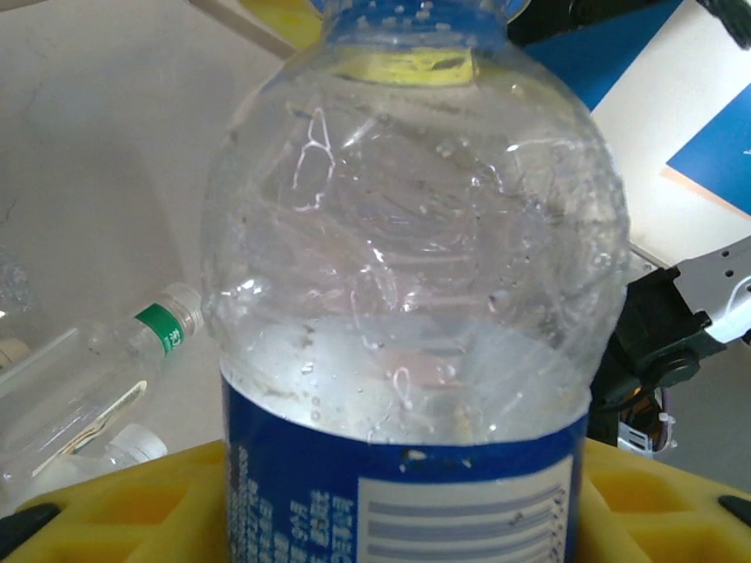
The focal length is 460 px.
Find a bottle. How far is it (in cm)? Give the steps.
Pixel: (63, 395)
Edge pixels: (62, 336), (117, 418)
Size in the image = sqrt((117 - 62)^2 + (418 - 336)^2) = 99 px
Physical size ≈ 6.2 cm
Depth = focal length * physical size / size in the image = 460 * 6.2 / 99 = 28.8 cm
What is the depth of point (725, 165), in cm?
59.8
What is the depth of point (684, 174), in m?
0.624
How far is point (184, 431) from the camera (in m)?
0.322
